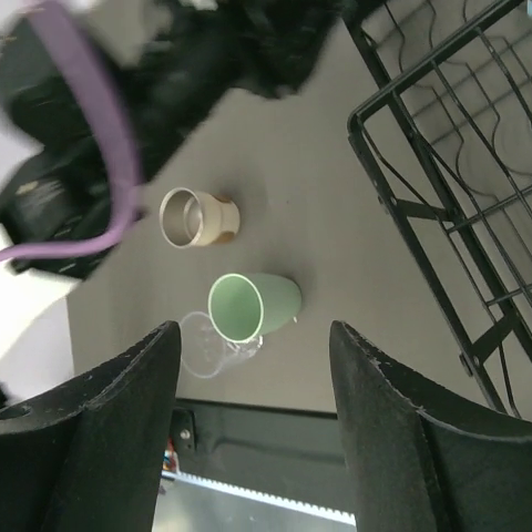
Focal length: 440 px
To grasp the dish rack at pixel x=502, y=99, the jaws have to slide right.
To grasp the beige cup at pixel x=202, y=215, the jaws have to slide left.
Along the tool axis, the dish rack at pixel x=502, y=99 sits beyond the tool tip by 30 centimetres.
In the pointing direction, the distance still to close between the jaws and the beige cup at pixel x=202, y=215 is 32 centimetres.
